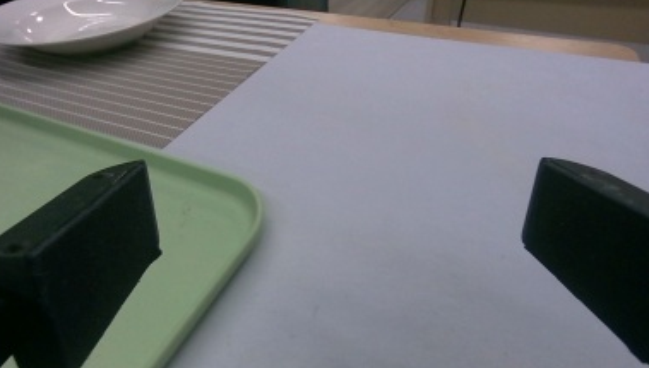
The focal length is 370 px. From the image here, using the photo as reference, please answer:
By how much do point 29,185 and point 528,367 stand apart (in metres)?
0.288

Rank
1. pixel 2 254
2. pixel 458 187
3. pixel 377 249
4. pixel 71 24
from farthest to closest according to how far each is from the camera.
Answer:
pixel 71 24
pixel 458 187
pixel 377 249
pixel 2 254

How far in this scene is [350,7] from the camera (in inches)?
102.91

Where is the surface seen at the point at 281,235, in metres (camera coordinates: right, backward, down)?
(-0.023, -0.202, 0.028)

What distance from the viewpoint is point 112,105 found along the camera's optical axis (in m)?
0.309

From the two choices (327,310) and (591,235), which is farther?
(327,310)

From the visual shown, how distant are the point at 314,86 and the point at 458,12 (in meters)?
1.259

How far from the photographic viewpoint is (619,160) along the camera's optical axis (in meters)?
0.239

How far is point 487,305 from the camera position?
0.168m

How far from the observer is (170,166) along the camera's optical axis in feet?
0.757

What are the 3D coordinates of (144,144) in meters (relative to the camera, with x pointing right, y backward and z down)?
(-0.130, -0.265, -0.029)

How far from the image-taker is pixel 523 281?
0.176m

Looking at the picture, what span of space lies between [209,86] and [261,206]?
179 mm

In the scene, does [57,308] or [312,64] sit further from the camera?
[312,64]

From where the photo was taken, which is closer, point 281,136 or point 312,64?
point 281,136

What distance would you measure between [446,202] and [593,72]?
0.743 ft

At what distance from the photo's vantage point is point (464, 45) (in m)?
0.383

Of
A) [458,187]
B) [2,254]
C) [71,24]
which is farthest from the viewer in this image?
[71,24]

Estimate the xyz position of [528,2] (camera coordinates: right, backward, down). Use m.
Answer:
(0.697, -1.281, -0.622)

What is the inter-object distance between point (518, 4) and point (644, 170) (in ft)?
4.305

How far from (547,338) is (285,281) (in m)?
0.115

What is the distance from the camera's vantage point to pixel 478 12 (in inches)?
52.88

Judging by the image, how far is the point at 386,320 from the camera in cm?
16.4
